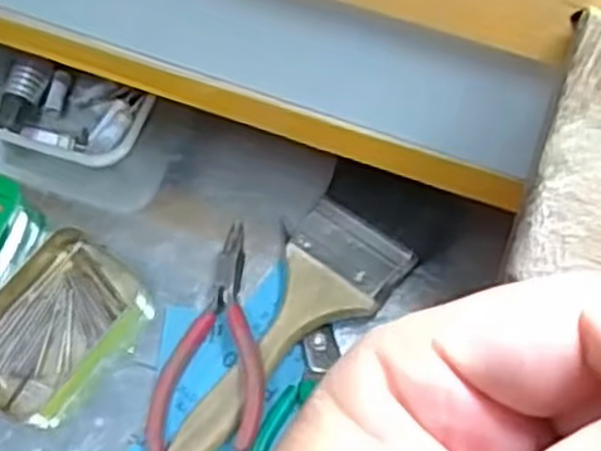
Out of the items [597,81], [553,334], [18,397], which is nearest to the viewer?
[553,334]

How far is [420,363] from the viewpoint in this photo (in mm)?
149

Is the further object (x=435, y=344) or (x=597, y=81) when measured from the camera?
(x=597, y=81)

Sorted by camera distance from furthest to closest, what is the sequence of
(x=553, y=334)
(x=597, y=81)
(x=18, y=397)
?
(x=18, y=397) > (x=597, y=81) > (x=553, y=334)

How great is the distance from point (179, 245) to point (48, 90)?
119mm

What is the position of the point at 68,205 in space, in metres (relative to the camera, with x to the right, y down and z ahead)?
(-0.130, -0.011, 0.463)

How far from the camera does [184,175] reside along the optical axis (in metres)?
0.48

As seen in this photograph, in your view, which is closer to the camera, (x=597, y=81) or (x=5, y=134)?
(x=597, y=81)

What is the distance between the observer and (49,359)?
42.9 centimetres

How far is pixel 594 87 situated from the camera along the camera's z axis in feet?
0.69

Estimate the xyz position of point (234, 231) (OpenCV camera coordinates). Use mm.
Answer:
(-36, 3, 450)

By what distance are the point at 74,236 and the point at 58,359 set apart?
0.07 meters

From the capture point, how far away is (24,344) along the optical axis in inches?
16.95

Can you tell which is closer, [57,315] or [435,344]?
[435,344]

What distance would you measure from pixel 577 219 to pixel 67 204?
0.33 m

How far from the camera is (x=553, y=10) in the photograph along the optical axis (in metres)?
0.23

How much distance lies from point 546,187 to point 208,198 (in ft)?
0.94

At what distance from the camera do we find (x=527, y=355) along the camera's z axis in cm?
14.0

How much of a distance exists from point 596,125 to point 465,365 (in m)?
0.09

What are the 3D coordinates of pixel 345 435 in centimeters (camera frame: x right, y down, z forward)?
(0.8, 3.8, 15.1)

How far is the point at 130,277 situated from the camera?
0.45 m

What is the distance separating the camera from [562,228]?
0.20 metres
